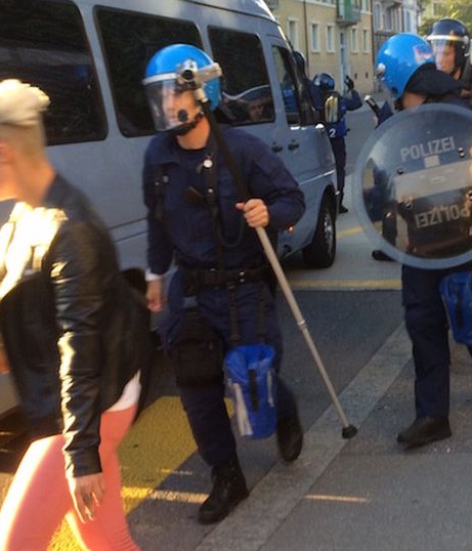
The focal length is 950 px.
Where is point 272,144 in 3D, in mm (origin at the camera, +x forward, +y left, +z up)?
(7648, -296, 1047)

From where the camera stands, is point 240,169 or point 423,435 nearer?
point 240,169

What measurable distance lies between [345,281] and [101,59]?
3987mm

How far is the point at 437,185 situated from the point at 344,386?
1.58 meters

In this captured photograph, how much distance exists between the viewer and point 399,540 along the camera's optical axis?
143 inches

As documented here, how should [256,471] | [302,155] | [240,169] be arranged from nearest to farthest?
[240,169], [256,471], [302,155]

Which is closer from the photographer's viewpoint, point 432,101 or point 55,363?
point 55,363

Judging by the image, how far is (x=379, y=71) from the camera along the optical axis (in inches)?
180

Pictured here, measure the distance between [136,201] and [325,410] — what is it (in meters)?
1.56

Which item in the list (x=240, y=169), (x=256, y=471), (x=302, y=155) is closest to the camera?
(x=240, y=169)

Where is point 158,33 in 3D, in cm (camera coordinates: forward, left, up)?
(585, 47, 148)

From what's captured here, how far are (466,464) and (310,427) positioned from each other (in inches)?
37.9

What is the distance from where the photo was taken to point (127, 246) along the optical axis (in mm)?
5249

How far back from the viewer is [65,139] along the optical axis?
4.77 meters

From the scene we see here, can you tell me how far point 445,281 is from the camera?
4.48 meters

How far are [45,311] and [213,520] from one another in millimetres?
1831

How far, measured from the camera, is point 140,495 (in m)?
4.33

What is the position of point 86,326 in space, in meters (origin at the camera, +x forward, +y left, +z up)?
(2.37, 0.37, -0.12)

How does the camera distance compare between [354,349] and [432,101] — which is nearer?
[432,101]

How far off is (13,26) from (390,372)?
2.95 m

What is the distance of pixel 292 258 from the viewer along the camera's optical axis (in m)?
9.74

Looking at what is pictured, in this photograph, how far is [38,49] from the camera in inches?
181

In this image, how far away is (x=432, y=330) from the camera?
14.9 ft
